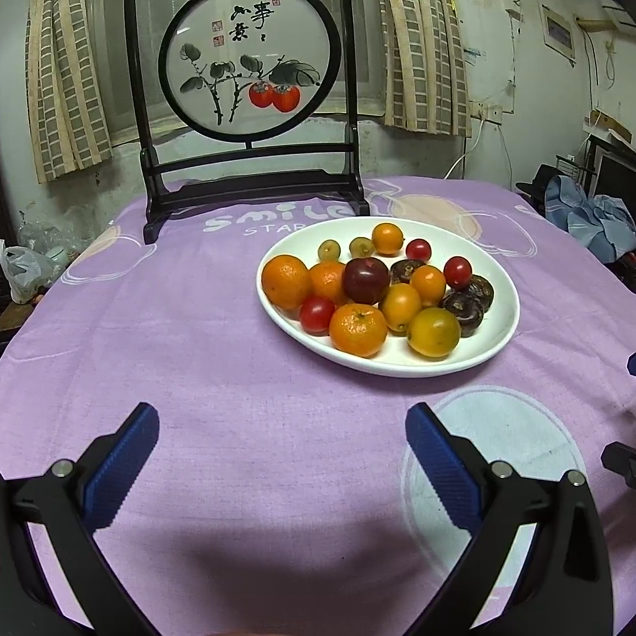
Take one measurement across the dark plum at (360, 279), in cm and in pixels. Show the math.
True size ≈ 3.8 cm
Edges: (341, 277), (390, 283)
Size in the image = sqrt((390 - 341)^2 + (283 - 277)^2) = 49 px
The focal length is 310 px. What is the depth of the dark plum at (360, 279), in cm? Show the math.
Depth = focal length * true size / size in the image = 310 * 3.8 / 49 = 24.0 cm
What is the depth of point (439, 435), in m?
0.084
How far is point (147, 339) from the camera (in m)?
0.259
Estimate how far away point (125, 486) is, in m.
0.076
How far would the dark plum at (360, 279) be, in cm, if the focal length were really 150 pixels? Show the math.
Depth = focal length * true size / size in the image = 150 * 3.8 / 49 = 11.6 cm
